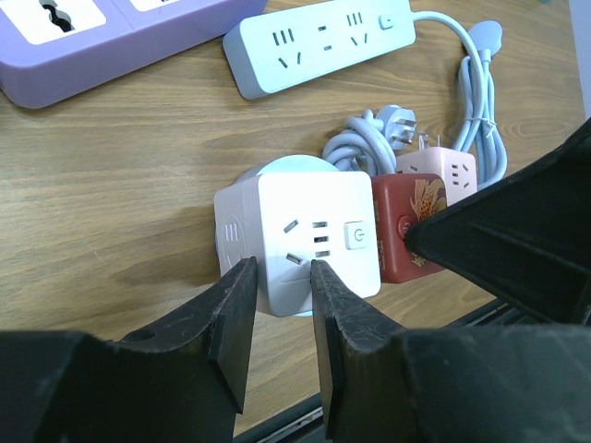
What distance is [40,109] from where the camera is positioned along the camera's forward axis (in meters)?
0.174

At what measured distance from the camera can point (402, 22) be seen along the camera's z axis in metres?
0.290

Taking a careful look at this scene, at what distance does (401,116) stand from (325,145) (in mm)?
68

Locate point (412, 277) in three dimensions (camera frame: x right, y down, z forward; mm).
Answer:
(58, 26, 184)

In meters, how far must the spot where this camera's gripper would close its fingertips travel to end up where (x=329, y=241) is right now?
0.022

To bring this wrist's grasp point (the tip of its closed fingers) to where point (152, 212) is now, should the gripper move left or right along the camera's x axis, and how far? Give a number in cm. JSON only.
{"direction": "left", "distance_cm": 7.5}

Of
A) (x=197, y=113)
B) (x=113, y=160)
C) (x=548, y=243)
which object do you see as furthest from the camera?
(x=197, y=113)

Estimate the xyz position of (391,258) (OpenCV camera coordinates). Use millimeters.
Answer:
(46, 16, 179)

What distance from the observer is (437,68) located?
14.41 inches

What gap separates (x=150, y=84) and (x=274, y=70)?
0.073 metres

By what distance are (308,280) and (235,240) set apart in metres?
0.037

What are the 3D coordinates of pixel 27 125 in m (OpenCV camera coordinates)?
(-0.129, -0.048, 0.171)

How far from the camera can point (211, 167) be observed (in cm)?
22.2

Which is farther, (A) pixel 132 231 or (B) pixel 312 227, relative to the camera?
(A) pixel 132 231

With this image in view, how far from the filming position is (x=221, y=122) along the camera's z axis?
22.8 centimetres

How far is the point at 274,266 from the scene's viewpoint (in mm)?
143

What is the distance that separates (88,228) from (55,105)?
63mm

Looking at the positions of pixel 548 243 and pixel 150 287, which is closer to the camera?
pixel 548 243

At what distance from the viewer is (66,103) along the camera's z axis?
7.11 inches

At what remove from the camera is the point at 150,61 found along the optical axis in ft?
0.633

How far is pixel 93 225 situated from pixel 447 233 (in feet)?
0.568

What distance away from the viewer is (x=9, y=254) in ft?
0.538

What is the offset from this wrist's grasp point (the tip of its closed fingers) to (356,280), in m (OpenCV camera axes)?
(0.032, 0.008, 0.013)

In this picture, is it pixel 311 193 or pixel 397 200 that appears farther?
pixel 397 200

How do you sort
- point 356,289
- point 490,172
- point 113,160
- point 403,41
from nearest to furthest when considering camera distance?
point 356,289 < point 113,160 < point 403,41 < point 490,172

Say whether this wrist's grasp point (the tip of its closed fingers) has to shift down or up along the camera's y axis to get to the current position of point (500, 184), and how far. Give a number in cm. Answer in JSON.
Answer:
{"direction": "up", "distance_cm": 3.3}

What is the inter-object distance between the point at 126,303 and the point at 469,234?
173 mm
